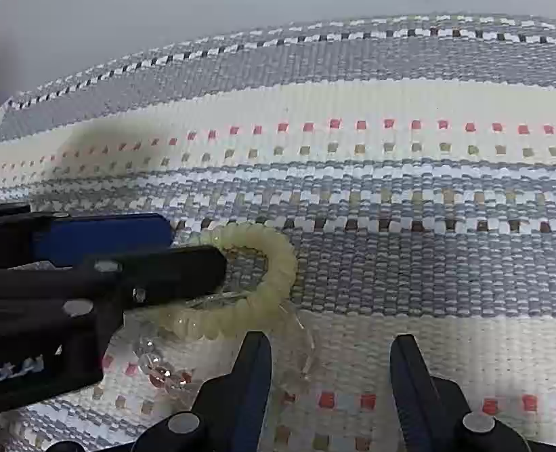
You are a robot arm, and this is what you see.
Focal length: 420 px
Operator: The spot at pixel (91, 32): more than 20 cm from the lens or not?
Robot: Yes.
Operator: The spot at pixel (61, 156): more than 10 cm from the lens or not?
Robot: Yes.
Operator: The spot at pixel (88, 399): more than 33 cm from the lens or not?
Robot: No.
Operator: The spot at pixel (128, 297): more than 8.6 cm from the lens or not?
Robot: Yes.
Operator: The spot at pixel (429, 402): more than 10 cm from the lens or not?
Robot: No.
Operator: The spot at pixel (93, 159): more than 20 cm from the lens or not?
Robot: Yes.
